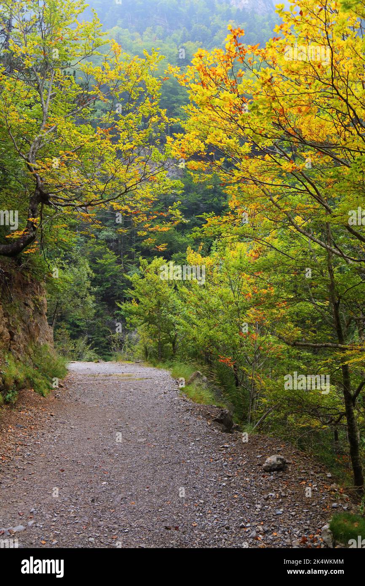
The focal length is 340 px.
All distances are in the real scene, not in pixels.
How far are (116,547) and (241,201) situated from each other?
419 centimetres

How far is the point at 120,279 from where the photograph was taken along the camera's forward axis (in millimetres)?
31094

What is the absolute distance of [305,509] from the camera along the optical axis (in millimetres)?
3855

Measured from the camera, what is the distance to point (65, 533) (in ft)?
11.1

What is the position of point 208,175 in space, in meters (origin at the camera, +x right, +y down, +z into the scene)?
(0.33, -1.50, 4.28)

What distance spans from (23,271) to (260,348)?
6.06 meters

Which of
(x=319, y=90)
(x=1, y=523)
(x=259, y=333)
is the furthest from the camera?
(x=259, y=333)

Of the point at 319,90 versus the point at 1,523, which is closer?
the point at 319,90

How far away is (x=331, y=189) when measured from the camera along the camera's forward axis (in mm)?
3322

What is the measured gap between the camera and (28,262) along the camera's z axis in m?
8.46

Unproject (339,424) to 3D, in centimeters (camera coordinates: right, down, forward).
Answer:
(222, 186, 477)

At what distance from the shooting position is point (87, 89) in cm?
761

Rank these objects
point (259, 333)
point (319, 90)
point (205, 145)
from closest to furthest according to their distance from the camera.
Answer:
1. point (319, 90)
2. point (205, 145)
3. point (259, 333)

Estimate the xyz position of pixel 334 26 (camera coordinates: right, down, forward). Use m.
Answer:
(1.10, -1.94, 2.46)

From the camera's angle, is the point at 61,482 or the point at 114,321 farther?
the point at 114,321

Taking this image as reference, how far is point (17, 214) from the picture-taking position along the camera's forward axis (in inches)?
286

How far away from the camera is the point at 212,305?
8922mm

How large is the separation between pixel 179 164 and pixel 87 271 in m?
18.0

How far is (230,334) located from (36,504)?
5252 millimetres

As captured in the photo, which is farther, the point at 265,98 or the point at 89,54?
the point at 89,54

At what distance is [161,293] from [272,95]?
488 inches

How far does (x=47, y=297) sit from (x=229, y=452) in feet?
46.9
